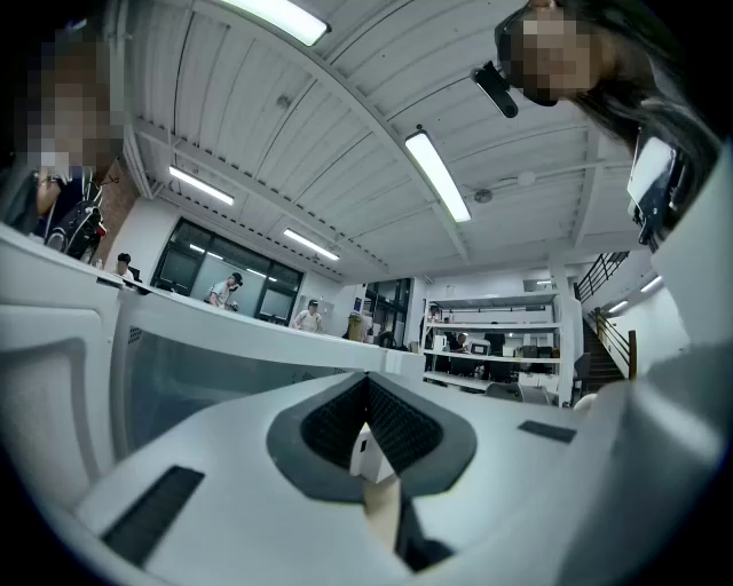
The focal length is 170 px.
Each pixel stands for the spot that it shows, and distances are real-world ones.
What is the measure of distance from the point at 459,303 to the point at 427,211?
1664 mm

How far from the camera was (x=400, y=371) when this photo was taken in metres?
0.28

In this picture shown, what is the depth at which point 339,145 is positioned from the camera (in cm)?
155.5

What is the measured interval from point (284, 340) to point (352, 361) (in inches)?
4.30

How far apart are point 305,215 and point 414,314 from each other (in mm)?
3531

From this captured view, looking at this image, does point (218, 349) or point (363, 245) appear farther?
point (363, 245)

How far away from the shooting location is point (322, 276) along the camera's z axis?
468.2 centimetres

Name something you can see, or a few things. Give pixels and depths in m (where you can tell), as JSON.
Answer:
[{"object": "staircase", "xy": [598, 347]}, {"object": "ribbed ceiling", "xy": [345, 139], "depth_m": 1.469}]

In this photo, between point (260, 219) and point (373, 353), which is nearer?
point (373, 353)

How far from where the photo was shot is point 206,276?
2921mm

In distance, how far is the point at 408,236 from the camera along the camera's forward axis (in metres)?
2.98

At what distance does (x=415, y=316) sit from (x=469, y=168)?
3677 millimetres

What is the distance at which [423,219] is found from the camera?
8.152 feet

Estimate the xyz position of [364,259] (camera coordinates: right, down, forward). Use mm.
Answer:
(-53, -708, 3792)

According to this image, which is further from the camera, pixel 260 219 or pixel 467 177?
pixel 260 219

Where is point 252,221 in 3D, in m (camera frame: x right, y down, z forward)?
(-2.399, -1.461, 3.099)

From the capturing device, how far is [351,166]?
181.1cm

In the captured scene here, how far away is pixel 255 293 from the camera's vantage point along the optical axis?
378.3 cm
